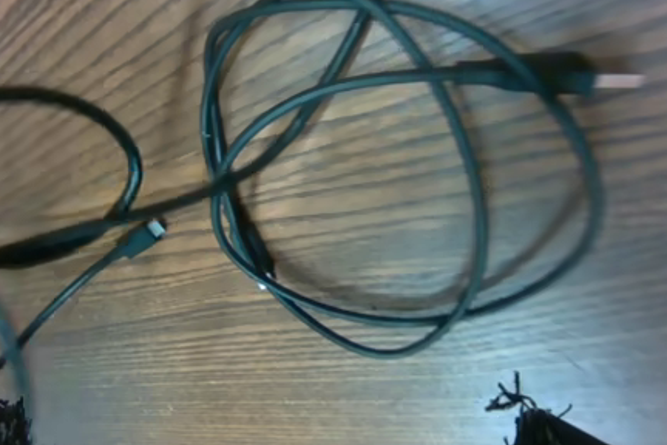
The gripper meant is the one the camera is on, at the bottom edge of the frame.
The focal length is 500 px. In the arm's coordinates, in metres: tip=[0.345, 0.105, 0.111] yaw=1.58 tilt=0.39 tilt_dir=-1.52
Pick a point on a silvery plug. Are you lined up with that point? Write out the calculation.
Silvery plug: pixel (599, 79)
Going straight down, the gripper lands at: (391, 218)
Error right in the image ≈ 0.058 m
Error up in the image ≈ 0.054 m
Image right, in the arm's axes = (cos(yaw), sin(yaw)) = (cos(1.58), sin(1.58)) = (-0.009, 1.000)
Image up, in the arm's axes = (-sin(yaw), cos(yaw)) = (-1.000, -0.009)
Move = error right · image right + error up · image up = 0.058 · (-0.009, 1.000) + 0.054 · (-1.000, -0.009) = (-0.055, 0.058) m
Goal = tip + move = (0.345, 0.105) + (-0.055, 0.058) = (0.290, 0.163) m
Length of the move = √((-0.055)² + 0.058²) = 0.080 m
Lined up (within 0.02 m)? 0.080 ≥ 0.02, so no
